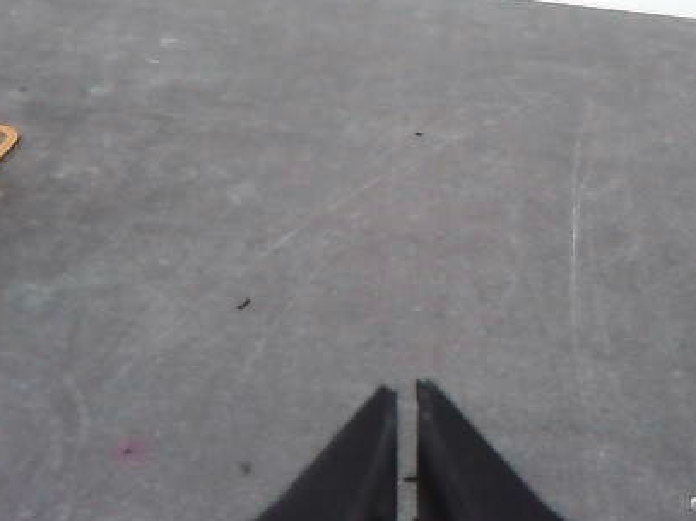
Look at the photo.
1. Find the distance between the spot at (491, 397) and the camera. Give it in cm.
28.3 centimeters.
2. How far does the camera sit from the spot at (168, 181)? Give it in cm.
38.4 centimeters.
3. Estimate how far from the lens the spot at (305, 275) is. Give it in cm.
33.3 centimeters.
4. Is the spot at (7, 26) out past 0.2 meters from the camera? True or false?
True.
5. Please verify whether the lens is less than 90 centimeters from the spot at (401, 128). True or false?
True.
